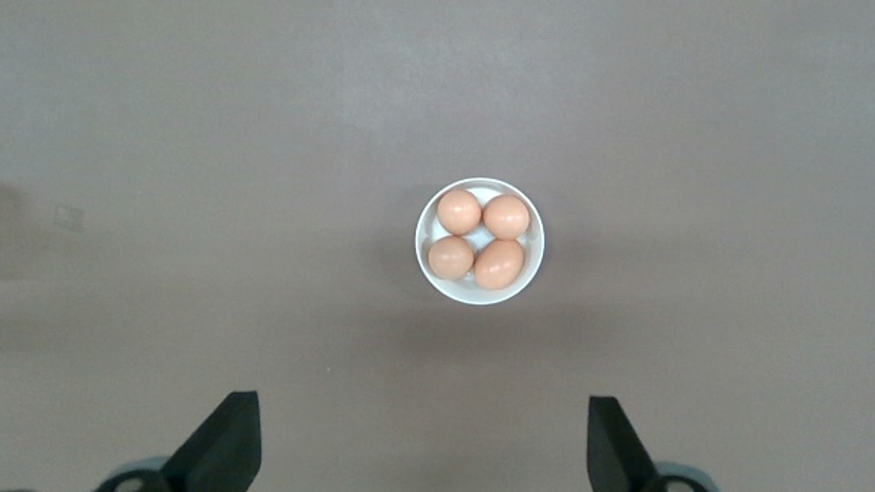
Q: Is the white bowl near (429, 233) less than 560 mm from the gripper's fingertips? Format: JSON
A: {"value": true}
